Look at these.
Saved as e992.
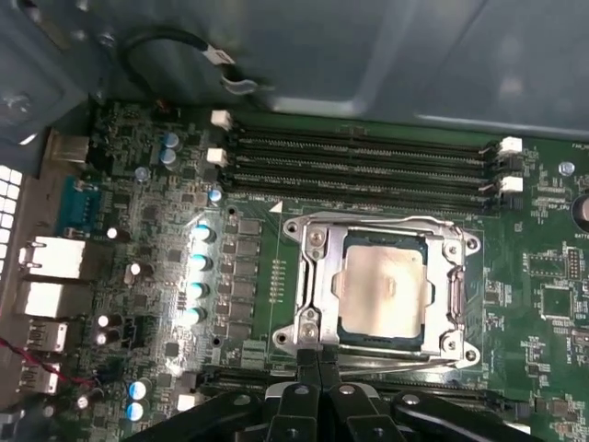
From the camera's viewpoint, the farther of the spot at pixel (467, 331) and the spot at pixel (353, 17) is the spot at pixel (467, 331).
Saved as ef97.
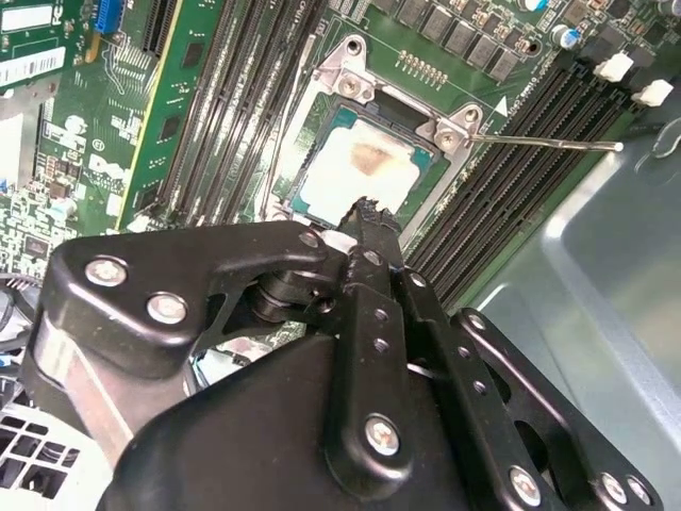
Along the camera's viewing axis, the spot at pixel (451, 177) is 19.1 centimetres out.
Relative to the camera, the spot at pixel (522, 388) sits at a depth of 10.3 centimetres.
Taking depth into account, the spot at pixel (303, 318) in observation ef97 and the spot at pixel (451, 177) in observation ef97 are 11.3 centimetres apart.
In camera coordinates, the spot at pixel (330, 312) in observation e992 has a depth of 17.7 centimetres.
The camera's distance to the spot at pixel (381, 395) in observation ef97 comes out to 6.9 centimetres.
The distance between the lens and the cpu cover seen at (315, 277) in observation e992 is 18.1 centimetres.
